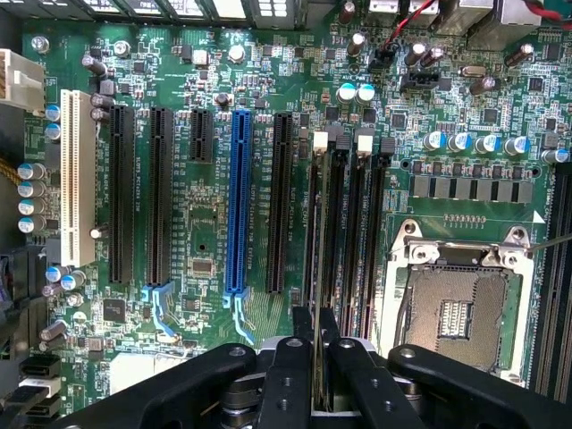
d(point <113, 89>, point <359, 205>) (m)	0.138
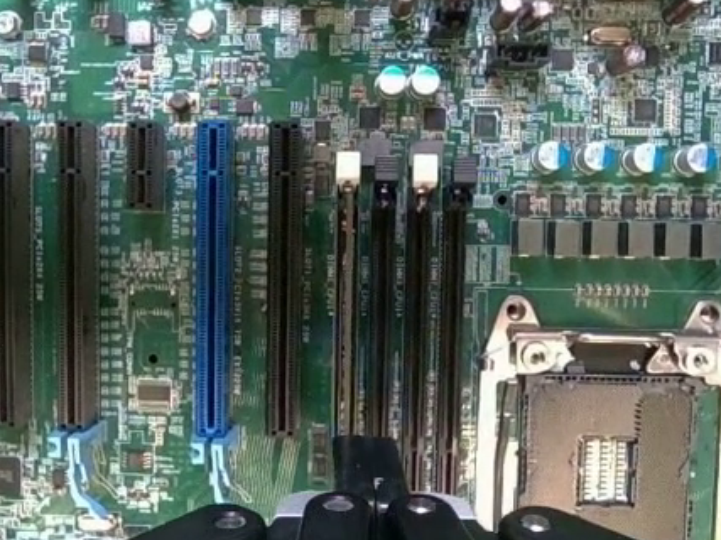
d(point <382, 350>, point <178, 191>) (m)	0.076
